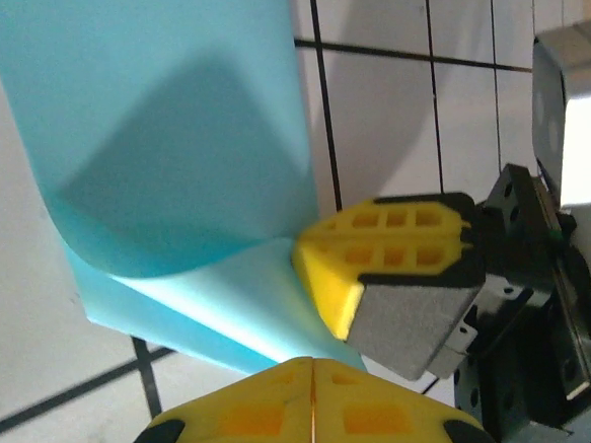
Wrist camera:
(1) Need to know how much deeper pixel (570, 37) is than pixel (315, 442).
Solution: 4.2 centimetres, approximately.
